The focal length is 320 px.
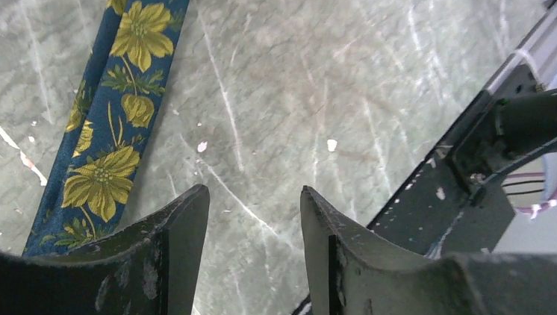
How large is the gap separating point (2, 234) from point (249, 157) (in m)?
0.148

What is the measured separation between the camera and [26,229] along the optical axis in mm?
167

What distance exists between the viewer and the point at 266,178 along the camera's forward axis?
0.235 meters

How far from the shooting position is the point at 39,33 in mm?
180

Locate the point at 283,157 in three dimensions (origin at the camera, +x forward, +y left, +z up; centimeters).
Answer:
(24.3, -0.3, 0.0)

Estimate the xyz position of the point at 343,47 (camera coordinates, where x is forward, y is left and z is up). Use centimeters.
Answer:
(28.3, -5.6, 9.6)

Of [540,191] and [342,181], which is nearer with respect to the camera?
[342,181]

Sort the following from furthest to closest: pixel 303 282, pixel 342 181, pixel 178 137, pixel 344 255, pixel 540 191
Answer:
1. pixel 540 191
2. pixel 342 181
3. pixel 303 282
4. pixel 178 137
5. pixel 344 255

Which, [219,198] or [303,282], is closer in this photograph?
[219,198]

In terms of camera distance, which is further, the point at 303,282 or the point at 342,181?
the point at 342,181

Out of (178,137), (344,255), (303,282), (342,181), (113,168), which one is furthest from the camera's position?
(342,181)

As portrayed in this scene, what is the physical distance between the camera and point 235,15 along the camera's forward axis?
239mm

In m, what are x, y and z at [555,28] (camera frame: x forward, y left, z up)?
(0.462, -0.388, 0.181)

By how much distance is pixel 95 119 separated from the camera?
0.176 m

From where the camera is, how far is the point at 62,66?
0.601ft

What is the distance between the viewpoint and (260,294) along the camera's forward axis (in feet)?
0.733

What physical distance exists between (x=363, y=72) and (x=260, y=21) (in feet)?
0.340

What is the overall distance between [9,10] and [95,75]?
5.8 cm

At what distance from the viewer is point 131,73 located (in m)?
0.188

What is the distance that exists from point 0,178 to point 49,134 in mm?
33

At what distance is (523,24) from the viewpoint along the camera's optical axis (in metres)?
0.428

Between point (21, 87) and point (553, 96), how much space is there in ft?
1.404

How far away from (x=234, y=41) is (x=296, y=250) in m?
0.161
